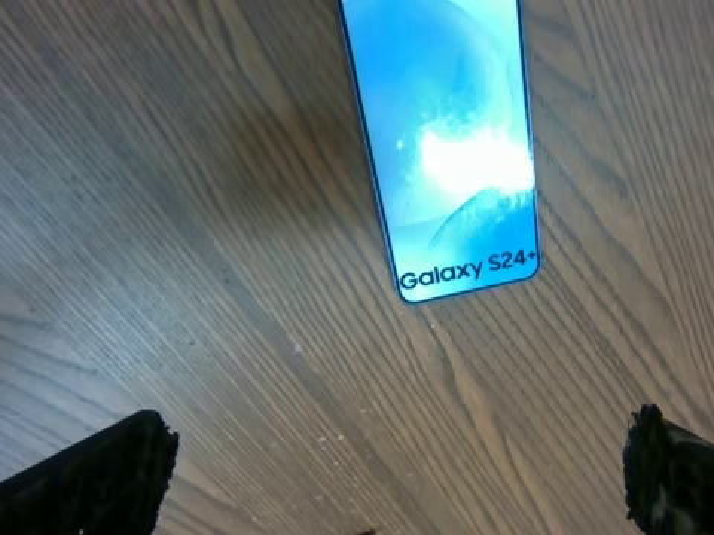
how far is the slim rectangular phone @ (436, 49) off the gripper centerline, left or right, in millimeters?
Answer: Right by 13mm.
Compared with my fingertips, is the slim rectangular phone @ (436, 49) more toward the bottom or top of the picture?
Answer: Top.
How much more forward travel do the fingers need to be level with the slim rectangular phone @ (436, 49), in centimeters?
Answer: About 15.2cm.
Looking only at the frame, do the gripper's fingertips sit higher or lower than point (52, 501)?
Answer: Higher.
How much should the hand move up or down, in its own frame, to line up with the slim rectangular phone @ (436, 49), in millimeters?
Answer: Up by 66mm.
